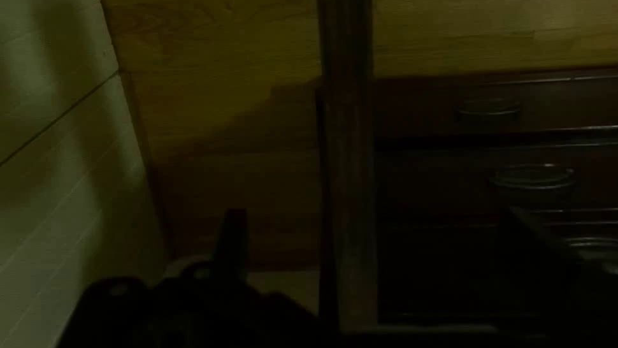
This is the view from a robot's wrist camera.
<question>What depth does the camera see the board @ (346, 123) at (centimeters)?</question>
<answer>approximately 17.7 cm</answer>
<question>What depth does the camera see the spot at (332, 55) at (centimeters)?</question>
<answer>approximately 16.6 cm</answer>
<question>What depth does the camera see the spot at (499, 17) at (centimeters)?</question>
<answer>approximately 89.2 cm</answer>
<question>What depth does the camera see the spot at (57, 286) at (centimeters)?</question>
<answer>approximately 75.1 cm</answer>
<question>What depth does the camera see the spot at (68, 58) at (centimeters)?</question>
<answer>approximately 79.8 cm</answer>
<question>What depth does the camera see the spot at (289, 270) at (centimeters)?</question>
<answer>approximately 124.5 cm</answer>
